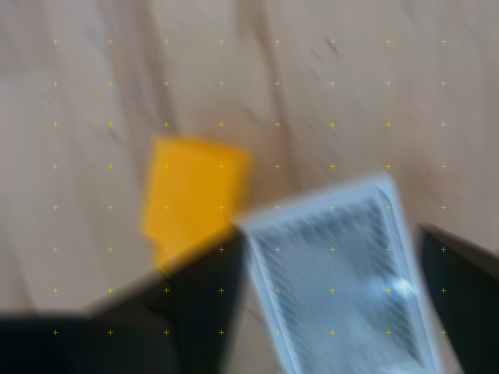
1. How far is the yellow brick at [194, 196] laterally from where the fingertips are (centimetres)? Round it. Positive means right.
-5
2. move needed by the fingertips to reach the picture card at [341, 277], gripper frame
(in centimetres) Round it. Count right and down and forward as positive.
+1, +3, +3
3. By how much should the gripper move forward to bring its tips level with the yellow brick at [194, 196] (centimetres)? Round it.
2
